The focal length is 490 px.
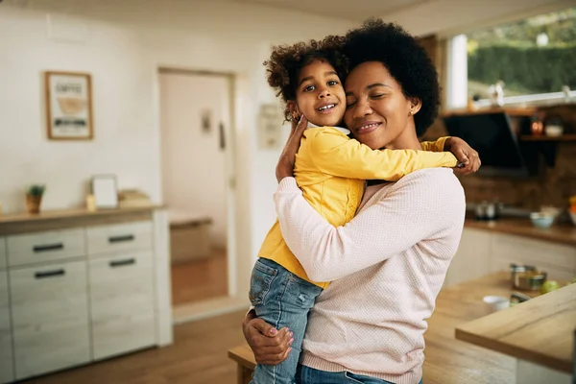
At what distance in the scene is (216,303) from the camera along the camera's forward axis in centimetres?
471

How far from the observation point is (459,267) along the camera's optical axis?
4227 millimetres

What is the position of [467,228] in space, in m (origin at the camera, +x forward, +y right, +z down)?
(4.18, 1.54, 0.32)

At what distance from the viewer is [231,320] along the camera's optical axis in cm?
437

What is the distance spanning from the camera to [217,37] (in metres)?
4.47

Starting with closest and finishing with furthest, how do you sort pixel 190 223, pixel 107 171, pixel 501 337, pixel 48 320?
pixel 501 337, pixel 48 320, pixel 107 171, pixel 190 223

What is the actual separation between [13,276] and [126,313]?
31.8 inches

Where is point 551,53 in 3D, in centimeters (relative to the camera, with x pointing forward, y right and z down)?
(410, 222, -117)

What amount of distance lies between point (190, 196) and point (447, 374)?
613cm

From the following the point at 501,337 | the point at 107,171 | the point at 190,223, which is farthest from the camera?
the point at 190,223

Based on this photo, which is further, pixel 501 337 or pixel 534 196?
pixel 534 196

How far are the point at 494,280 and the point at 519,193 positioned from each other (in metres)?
2.22

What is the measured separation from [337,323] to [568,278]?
2934 mm

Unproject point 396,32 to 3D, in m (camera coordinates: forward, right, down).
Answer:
(1.39, 0.31, -0.46)

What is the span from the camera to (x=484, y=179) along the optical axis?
182 inches

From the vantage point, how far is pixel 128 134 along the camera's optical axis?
404 centimetres

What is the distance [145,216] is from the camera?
12.0 ft

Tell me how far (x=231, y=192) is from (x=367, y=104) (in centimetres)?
374

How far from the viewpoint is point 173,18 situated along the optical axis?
4.21 m

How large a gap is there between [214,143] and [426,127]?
5.72 metres

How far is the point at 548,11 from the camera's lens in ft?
13.2

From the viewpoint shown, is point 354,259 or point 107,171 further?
point 107,171

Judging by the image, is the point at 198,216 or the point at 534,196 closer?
the point at 534,196
